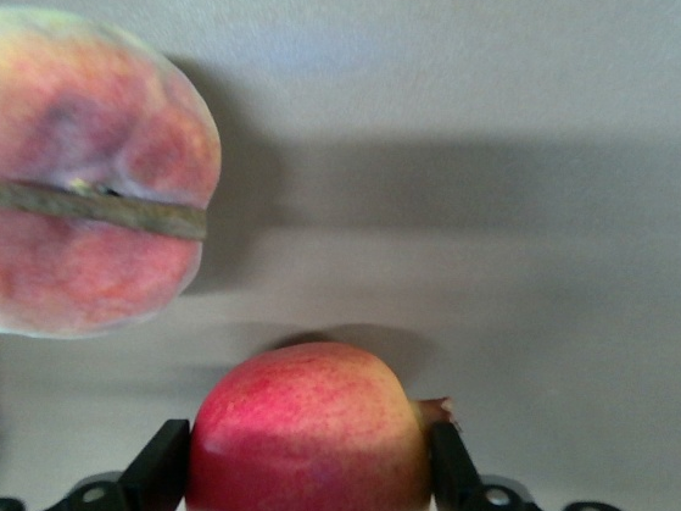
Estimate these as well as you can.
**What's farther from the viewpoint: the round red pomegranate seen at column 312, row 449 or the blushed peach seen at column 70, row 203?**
round red pomegranate

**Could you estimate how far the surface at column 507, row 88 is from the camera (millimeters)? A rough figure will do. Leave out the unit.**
147

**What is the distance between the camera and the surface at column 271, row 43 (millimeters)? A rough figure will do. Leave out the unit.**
145

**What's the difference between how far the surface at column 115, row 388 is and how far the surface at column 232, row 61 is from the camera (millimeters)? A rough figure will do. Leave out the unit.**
40

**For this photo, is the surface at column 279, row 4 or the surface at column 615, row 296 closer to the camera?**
surface at column 279, row 4

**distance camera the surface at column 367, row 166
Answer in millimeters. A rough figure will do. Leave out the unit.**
157

